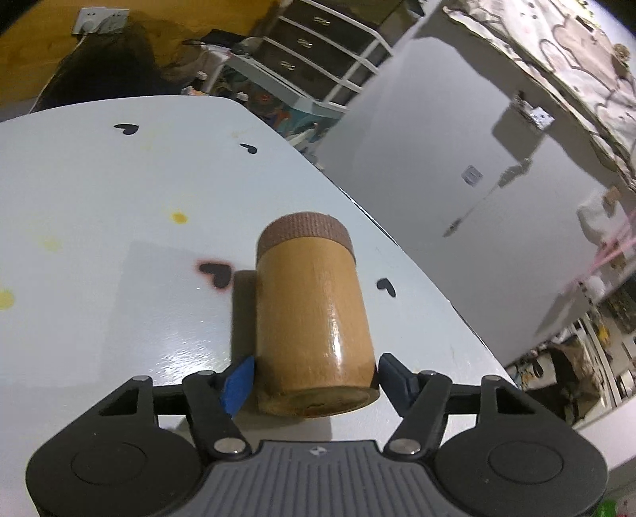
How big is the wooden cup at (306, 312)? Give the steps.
Real span ≈ 11.8 cm
Endpoints: (294, 213), (320, 416)
Span in pixels = √((320 − 294)² + (416 − 213)²) = 205 px
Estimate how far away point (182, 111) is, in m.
0.338
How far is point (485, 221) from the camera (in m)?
0.840
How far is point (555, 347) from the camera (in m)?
0.833
